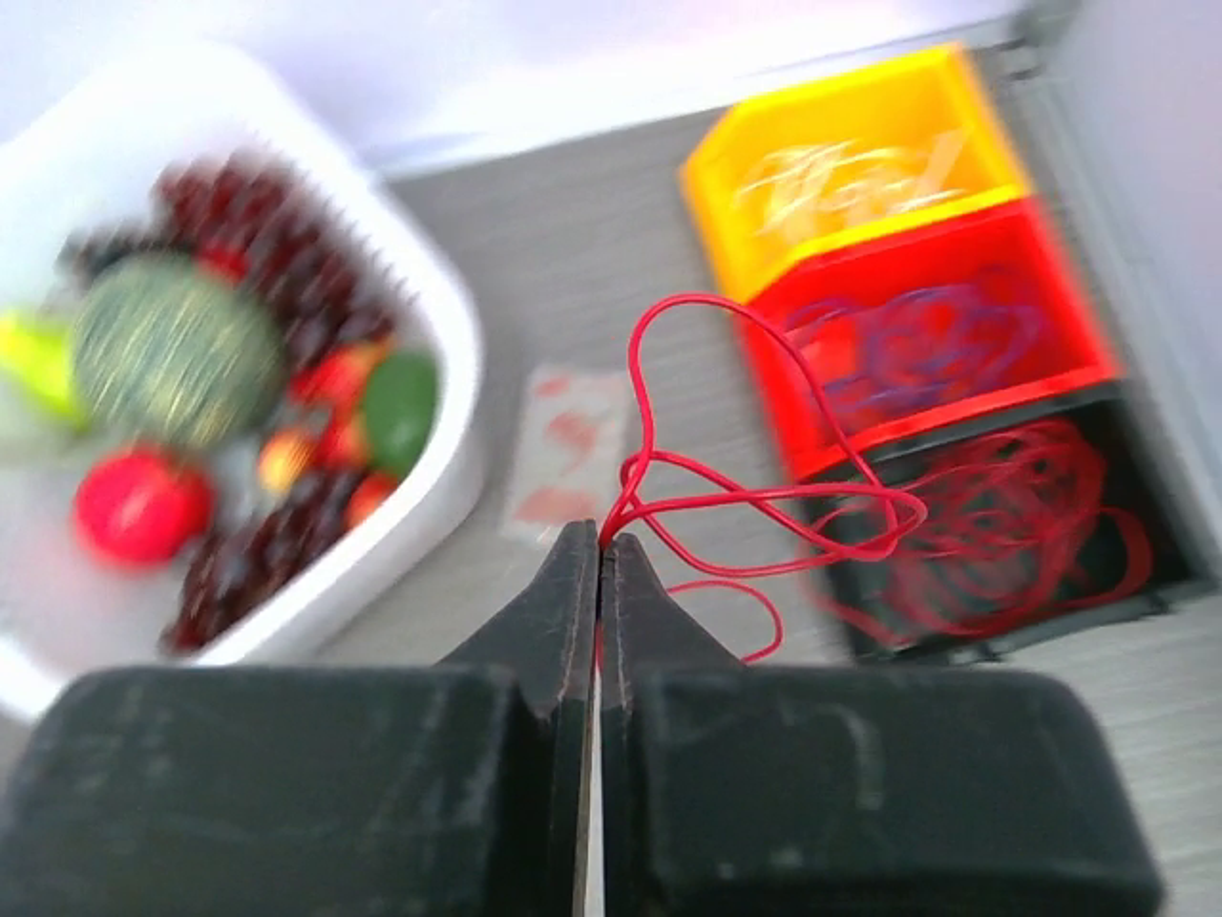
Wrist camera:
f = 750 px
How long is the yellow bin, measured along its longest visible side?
Looks like 19.3 cm.

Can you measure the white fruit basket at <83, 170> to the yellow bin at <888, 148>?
It's about 53.6 cm.

